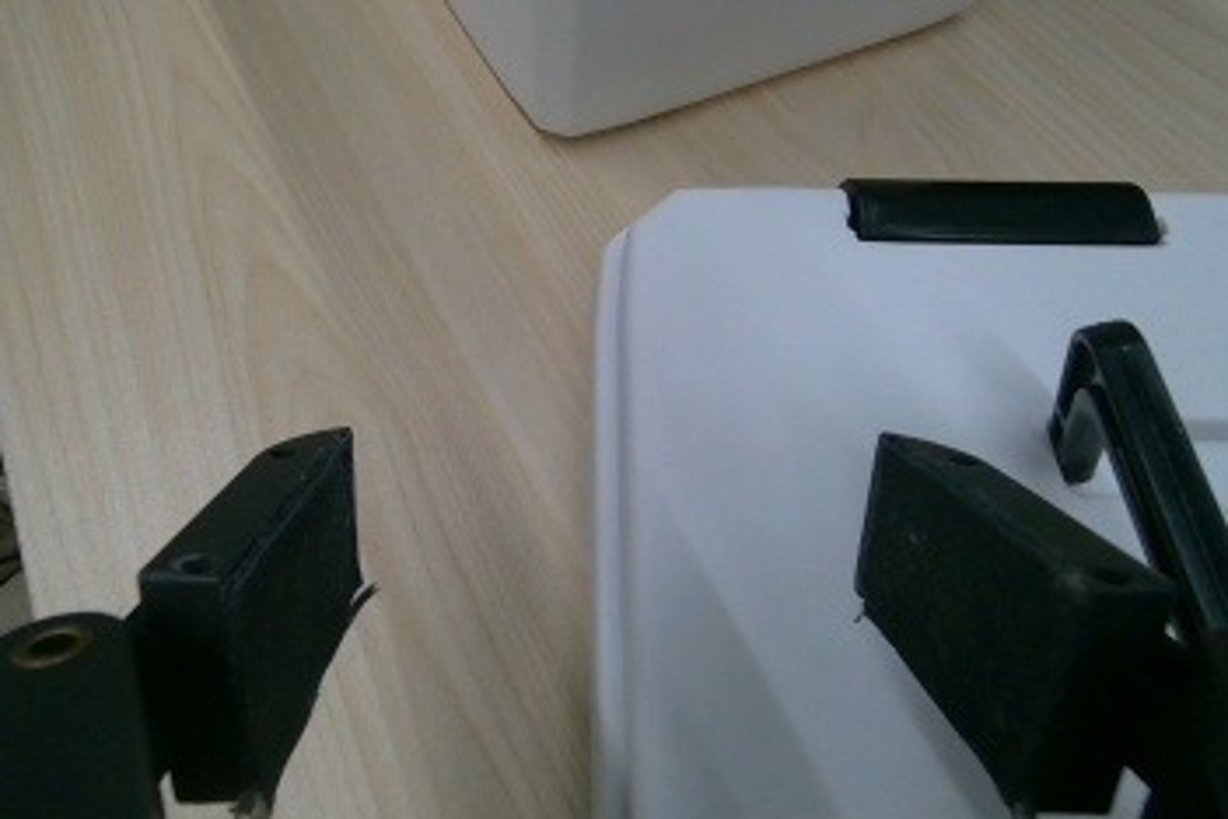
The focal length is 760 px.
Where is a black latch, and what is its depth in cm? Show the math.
Location: (1002, 211)
Endpoints: (851, 211), (1152, 211)
Span in the image = 1152 - 851 = 301 px
Real span ≈ 6.8 cm
Distance = focal length · real span / span in the image = 760 · 6.8 / 301 = 17.2 cm
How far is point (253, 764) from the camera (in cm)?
7.0
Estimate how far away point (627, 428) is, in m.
0.150
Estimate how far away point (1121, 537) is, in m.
0.136
